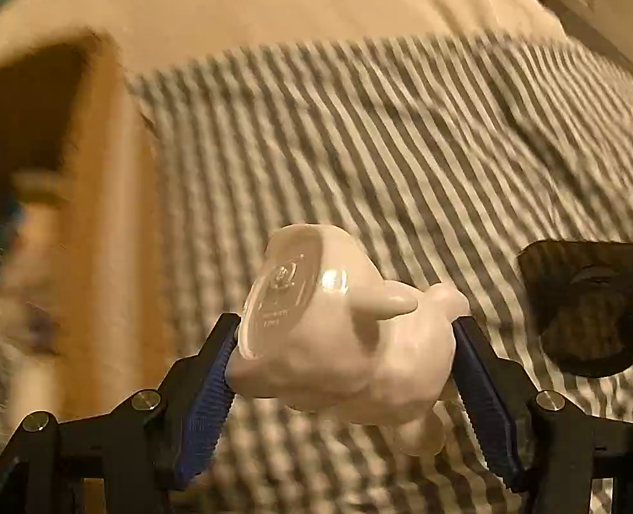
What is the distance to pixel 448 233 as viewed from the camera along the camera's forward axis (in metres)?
0.286

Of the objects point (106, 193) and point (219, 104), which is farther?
point (219, 104)

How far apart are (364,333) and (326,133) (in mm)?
262

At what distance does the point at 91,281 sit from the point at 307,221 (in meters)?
0.171

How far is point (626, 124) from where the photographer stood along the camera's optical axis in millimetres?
327

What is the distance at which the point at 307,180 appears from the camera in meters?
0.304

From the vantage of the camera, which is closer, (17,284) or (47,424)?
(47,424)

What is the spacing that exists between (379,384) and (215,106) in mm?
310

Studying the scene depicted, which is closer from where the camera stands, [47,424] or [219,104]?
[47,424]

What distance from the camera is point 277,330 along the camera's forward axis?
0.094 metres

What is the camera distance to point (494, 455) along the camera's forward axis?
0.237ft

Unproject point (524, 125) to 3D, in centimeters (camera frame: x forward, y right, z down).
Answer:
(33.4, 20.1, -12.5)

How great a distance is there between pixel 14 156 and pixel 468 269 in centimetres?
36.4

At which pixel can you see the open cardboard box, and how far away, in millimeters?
(5,191), 267 millimeters

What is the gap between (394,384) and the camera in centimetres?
9.4

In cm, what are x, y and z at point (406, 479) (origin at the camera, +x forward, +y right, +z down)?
(20.4, 4.9, 13.1)

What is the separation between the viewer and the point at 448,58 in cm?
36.2

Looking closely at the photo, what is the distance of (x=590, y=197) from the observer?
0.967 ft

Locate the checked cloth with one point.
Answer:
[362,164]
